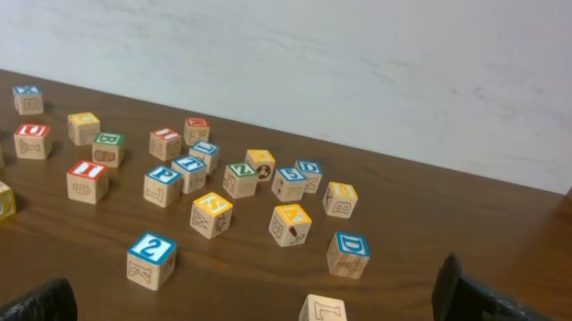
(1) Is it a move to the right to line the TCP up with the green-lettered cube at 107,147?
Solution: no
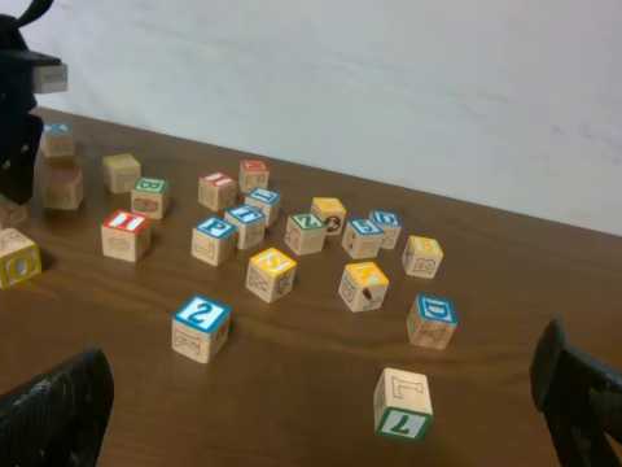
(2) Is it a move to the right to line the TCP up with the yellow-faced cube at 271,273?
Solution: no
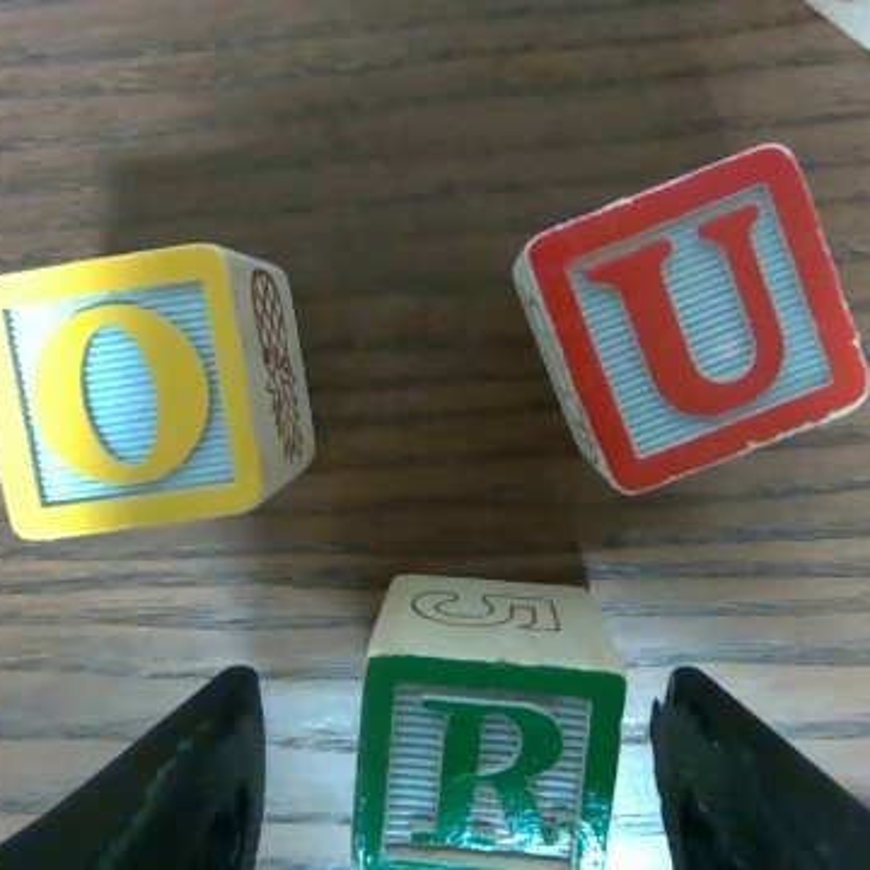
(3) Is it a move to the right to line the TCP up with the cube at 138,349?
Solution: no
